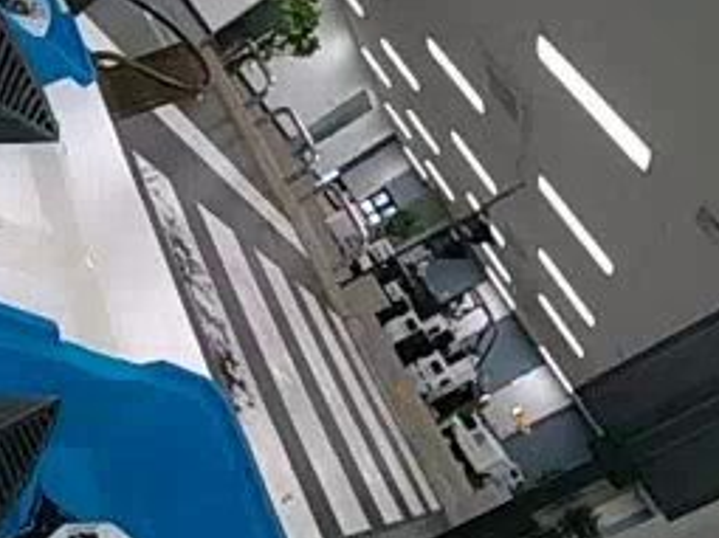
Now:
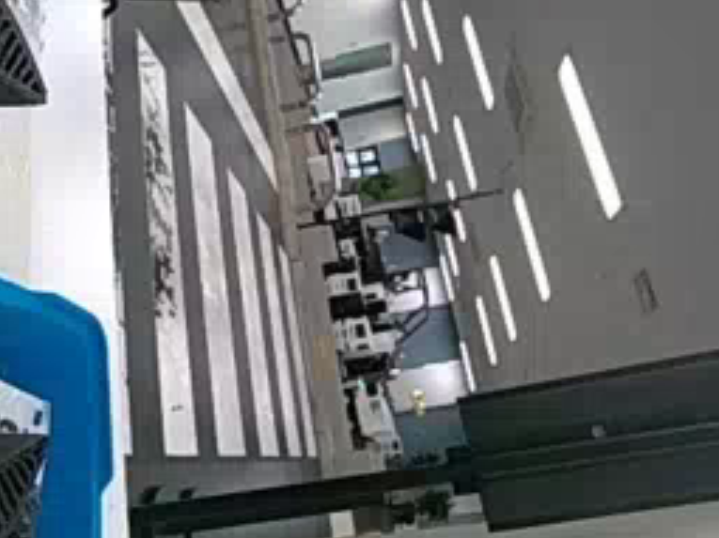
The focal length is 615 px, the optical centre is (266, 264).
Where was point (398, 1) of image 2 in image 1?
[358, 49]
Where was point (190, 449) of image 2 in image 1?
[314, 537]
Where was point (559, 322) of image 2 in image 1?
[634, 290]
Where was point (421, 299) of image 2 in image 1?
[484, 317]
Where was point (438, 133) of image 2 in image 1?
[441, 154]
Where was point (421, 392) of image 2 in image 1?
[520, 409]
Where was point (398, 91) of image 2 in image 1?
[389, 130]
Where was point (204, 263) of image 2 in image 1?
[264, 345]
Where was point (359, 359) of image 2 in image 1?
[445, 395]
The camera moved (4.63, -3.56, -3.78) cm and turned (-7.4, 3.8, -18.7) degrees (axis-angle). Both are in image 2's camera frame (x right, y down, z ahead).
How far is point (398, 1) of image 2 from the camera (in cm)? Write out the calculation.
Match in image 1: (358, 49)
Lens distortion: small
Corrected for the turn = (358, 49) rotated by (7.4, -3.8, 18.7) degrees = (401, -3)
Disparity in y = -3 − 1 = -4 px, too small to triangulate
Depth by eye ≈ 740.1 cm
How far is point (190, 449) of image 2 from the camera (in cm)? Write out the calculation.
Match in image 1: (314, 537)
Lens distortion: small
Corrected for the turn = (314, 537) rotated by (7.4, -3.8, 18.7) degrees = (199, 443)
Disparity in x = 199 − 190 = 9 px, too small to triangulate
Depth by eye ≈ 289.6 cm
